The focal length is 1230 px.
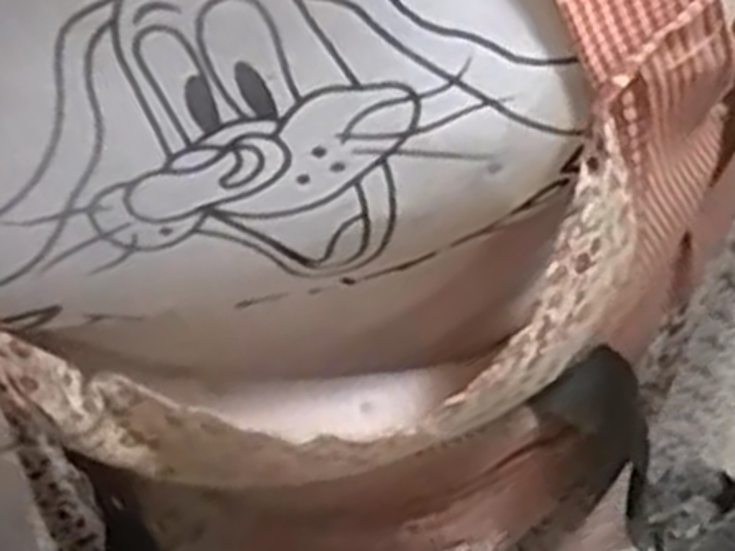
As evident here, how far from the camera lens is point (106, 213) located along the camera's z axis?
24.5 centimetres

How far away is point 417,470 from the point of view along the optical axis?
1.428 ft

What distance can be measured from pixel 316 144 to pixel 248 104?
0.048 ft

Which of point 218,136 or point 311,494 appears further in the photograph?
point 311,494

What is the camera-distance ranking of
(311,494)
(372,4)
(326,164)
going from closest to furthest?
(372,4)
(326,164)
(311,494)

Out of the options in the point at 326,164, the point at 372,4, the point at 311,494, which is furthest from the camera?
the point at 311,494

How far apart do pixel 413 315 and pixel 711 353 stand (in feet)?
0.947

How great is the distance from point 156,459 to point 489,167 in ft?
0.306

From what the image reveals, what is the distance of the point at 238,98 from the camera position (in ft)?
0.756

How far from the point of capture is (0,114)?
0.231 meters

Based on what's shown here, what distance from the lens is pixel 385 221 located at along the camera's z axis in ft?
0.825

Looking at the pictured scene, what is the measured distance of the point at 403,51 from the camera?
22.4cm

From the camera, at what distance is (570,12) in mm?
220

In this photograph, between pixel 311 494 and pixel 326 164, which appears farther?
pixel 311 494

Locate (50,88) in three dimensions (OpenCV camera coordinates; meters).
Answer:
(-0.056, -0.033, 0.228)

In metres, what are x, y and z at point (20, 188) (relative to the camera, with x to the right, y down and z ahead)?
(-0.065, -0.016, 0.242)

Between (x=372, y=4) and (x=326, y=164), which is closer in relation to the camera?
(x=372, y=4)

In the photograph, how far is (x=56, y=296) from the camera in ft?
0.862

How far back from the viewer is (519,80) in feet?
0.754

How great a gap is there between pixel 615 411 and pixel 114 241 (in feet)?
0.838

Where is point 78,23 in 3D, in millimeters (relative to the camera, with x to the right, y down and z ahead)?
(-49, -43, 219)

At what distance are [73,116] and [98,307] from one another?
0.052 m

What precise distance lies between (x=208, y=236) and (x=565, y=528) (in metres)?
0.410
